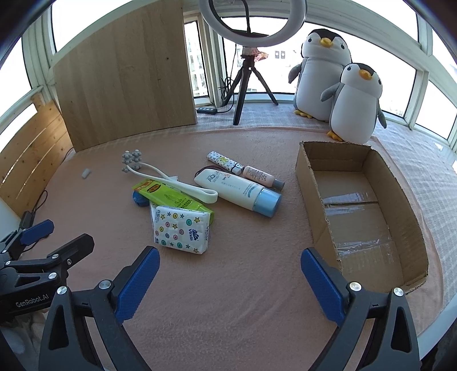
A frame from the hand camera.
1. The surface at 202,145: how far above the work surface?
It's 0 millimeters up.
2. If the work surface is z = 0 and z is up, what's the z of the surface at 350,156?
Its height is 41 millimeters.
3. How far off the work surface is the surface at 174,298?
It's 0 millimeters up.
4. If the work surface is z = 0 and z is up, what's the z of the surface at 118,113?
Its height is 87 millimeters.
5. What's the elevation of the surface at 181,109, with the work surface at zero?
It's 49 millimeters up.
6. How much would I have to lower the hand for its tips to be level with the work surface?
The tips are 105 millimeters up.
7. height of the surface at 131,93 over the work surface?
It's 135 millimeters up.
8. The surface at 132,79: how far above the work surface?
Its height is 177 millimeters.
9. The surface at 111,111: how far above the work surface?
It's 102 millimeters up.
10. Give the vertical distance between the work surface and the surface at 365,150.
Its height is 57 millimeters.
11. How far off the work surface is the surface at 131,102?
It's 108 millimeters up.
